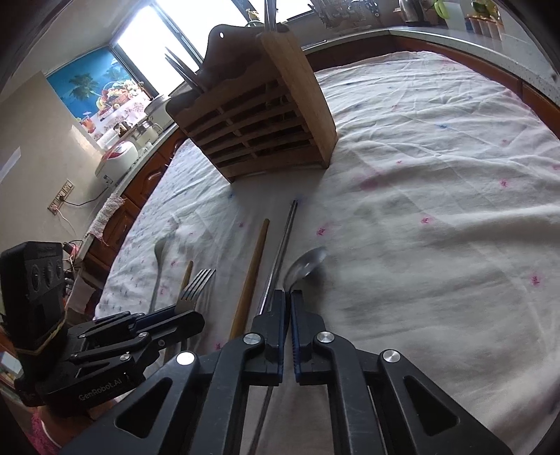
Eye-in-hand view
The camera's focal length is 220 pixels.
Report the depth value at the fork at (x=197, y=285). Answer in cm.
about 17.6 centimeters

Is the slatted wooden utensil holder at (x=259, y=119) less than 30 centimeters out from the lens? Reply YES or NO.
YES

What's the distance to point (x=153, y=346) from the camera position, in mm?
about 108 millimeters

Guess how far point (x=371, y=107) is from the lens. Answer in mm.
about 215 millimeters

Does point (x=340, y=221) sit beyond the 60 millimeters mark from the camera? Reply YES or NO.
YES

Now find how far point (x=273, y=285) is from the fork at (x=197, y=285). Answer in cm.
about 7.7 centimeters

